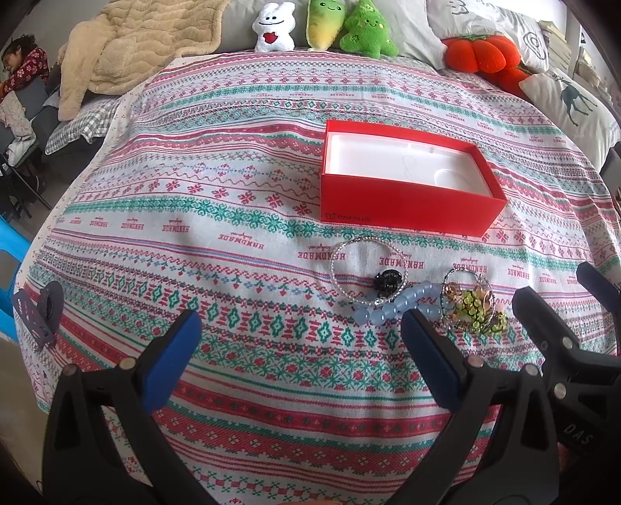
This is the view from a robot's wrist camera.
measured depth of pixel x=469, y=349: 0.138 m
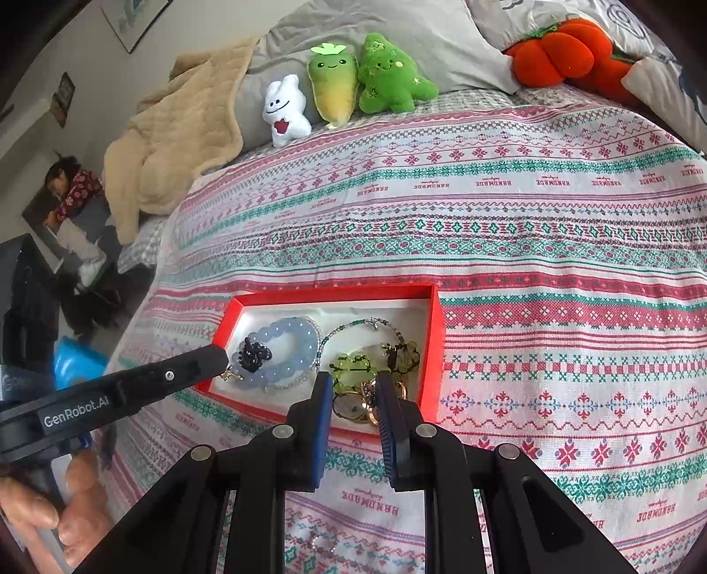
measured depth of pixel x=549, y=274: 0.170 m
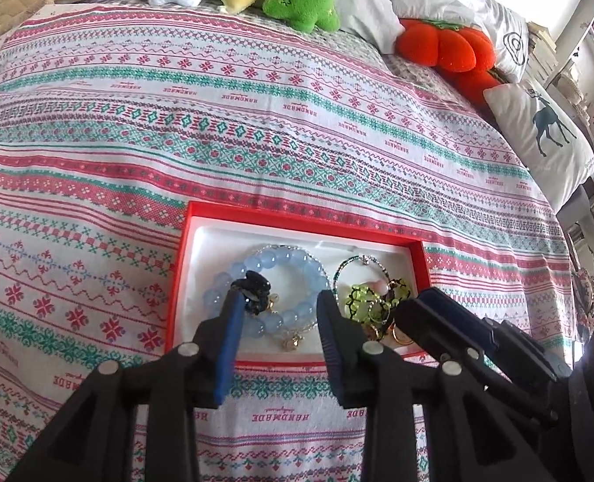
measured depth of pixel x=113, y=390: 0.053 m
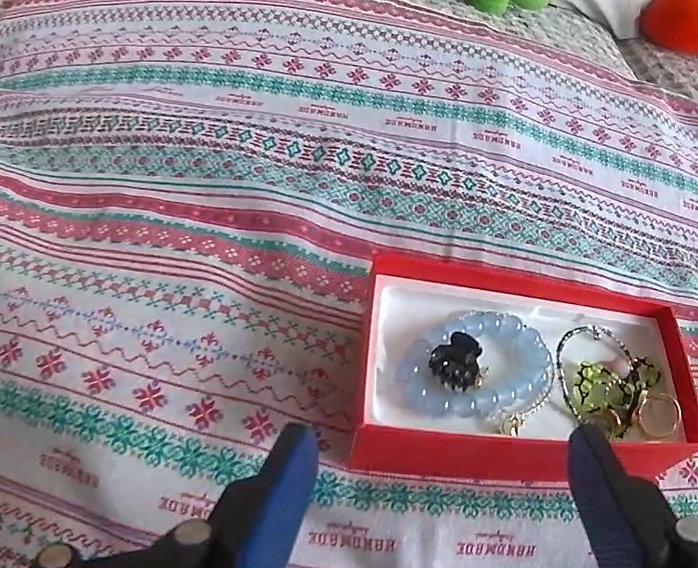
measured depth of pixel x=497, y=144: 0.370 m
